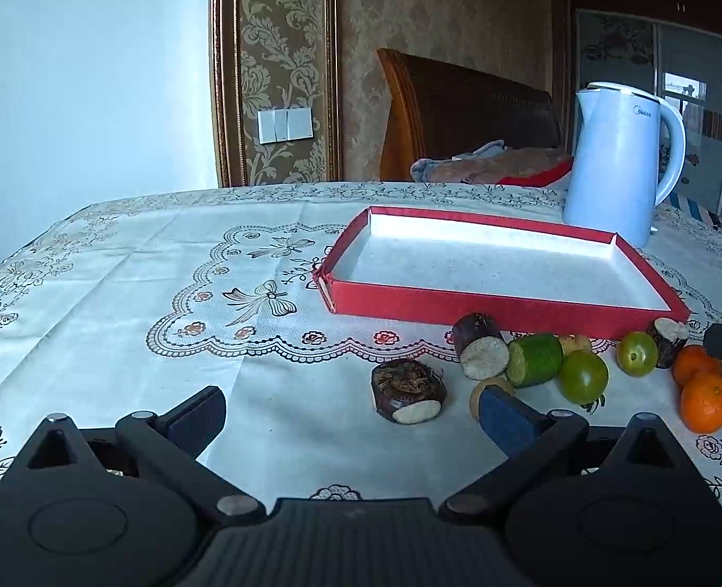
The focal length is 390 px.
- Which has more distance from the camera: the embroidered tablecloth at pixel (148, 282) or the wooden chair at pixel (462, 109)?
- The wooden chair.
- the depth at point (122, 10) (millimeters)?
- 613 mm.
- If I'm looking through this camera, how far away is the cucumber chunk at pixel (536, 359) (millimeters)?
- 224 mm.
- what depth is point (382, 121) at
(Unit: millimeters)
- 1317 mm.
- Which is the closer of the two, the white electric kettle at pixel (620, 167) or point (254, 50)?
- The white electric kettle at pixel (620, 167).
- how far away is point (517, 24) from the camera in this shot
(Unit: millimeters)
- 1820 mm.
